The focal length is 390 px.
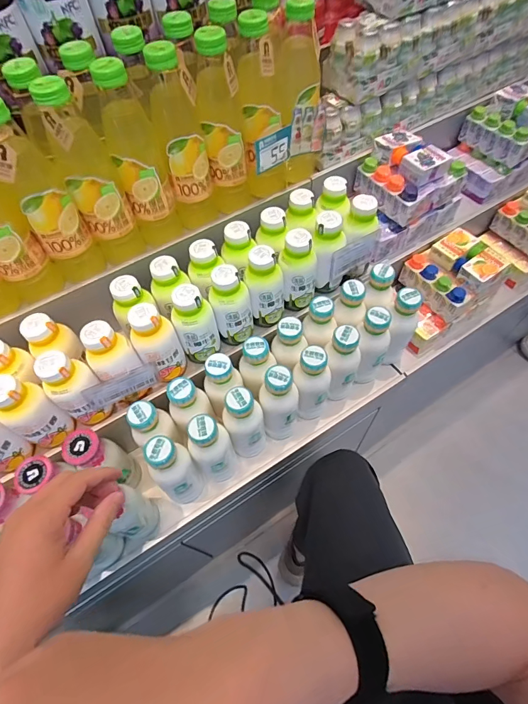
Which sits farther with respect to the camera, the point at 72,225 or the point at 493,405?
the point at 493,405

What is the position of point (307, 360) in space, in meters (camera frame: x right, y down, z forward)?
(0.063, 0.012, 0.567)

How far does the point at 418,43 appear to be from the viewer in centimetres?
63.7

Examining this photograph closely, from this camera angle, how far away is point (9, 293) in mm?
560

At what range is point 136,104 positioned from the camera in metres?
0.48

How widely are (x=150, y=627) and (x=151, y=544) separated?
457 mm

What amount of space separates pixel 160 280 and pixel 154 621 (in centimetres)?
82.5

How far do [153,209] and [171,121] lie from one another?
117mm

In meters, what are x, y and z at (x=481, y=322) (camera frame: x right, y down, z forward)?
(0.459, -0.063, 0.816)

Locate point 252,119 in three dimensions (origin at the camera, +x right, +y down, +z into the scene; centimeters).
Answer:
(-1.7, -34.1, 56.5)

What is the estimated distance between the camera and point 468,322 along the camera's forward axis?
31.98 inches

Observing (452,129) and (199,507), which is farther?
(452,129)

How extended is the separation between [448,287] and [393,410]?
2.368ft

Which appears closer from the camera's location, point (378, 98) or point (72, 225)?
point (72, 225)

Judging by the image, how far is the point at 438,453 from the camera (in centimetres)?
134.9

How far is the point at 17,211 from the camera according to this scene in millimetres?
487

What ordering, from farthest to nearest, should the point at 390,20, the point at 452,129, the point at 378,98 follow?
1. the point at 452,129
2. the point at 378,98
3. the point at 390,20

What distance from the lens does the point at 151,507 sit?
0.61m

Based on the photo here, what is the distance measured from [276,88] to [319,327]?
1.216ft

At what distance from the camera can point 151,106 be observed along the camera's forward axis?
50.2cm

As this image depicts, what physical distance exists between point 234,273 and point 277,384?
16.9 cm

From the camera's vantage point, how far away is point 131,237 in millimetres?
619

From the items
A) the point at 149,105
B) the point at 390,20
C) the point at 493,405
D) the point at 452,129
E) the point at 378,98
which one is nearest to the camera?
the point at 149,105
